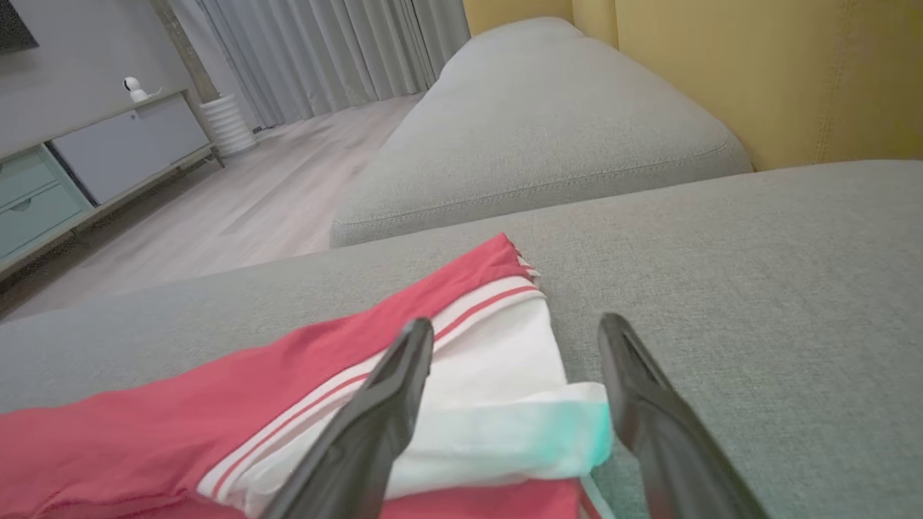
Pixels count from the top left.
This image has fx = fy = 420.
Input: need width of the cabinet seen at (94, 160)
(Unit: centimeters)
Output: 31.9 cm or so.
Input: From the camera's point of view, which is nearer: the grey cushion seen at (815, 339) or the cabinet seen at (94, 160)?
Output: That would be the grey cushion.
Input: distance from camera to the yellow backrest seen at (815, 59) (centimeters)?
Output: 40.5 cm.
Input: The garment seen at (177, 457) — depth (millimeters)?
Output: About 159 mm.
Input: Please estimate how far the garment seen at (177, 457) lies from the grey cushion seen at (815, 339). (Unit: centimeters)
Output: Approximately 26.4 cm.
